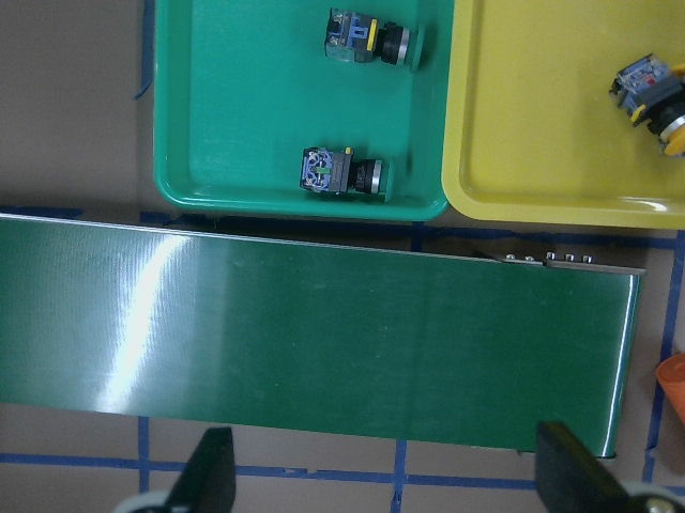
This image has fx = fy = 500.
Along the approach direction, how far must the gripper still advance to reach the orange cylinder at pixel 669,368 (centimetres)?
about 29.1 centimetres

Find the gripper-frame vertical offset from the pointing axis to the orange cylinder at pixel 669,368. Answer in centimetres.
7.8 centimetres down

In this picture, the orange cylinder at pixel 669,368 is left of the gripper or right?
right

